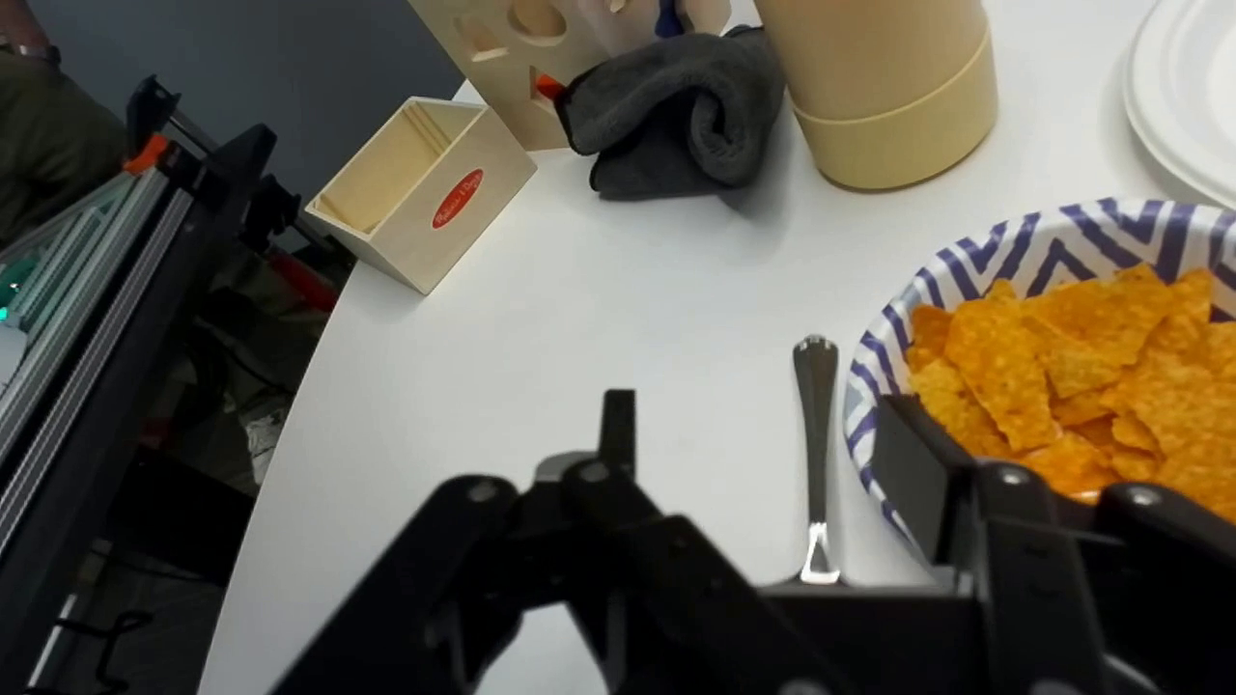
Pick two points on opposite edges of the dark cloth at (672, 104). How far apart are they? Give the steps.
Actual size ≈ 9.1 cm
Opposite edges: (660, 41), (689, 193)
Size in pixels = sqrt((689 - 660)^2 + (193 - 41)^2) = 155 px
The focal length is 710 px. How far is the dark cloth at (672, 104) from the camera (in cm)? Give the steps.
Distance from the camera = focal length * actual size / size in pixels = 710 * 9.1 / 155 = 41.7 cm
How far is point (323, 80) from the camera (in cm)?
165.8
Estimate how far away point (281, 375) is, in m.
1.938
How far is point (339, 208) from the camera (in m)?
0.588
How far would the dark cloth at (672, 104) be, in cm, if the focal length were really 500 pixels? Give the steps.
Distance from the camera = focal length * actual size / size in pixels = 500 * 9.1 / 155 = 29.4 cm
